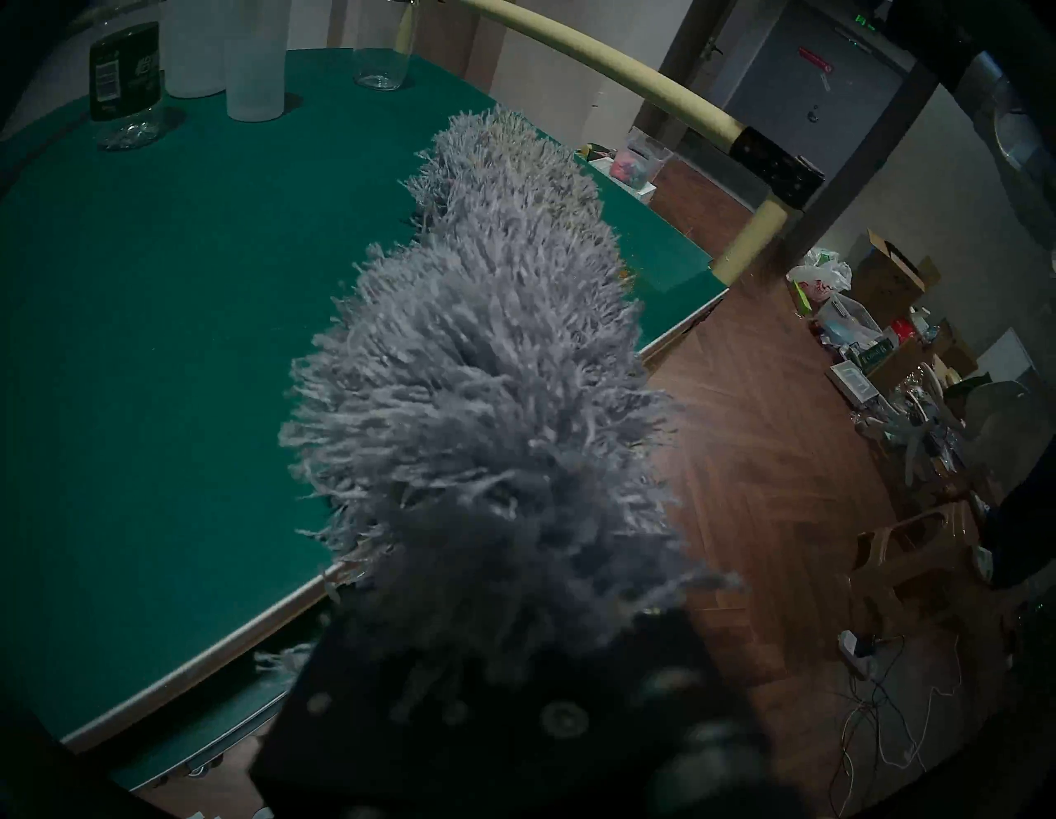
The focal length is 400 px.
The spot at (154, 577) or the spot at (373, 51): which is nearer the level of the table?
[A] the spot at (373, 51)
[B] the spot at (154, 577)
[B] the spot at (154, 577)
